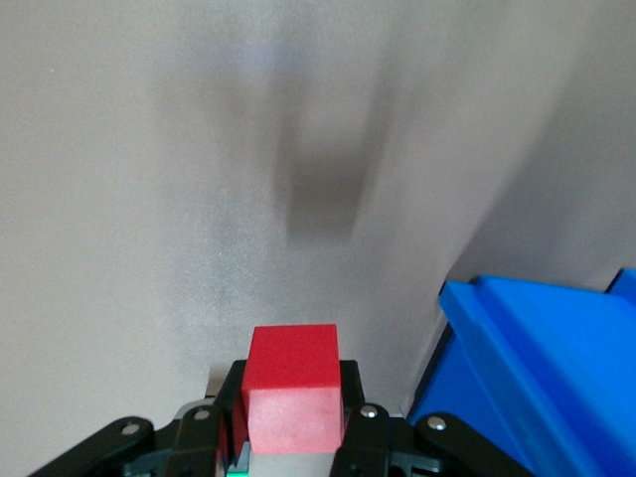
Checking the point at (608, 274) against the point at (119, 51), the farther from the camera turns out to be the point at (608, 274).
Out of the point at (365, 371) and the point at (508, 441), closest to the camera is the point at (508, 441).
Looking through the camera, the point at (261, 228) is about 21.2 cm away.
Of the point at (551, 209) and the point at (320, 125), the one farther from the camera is the point at (551, 209).
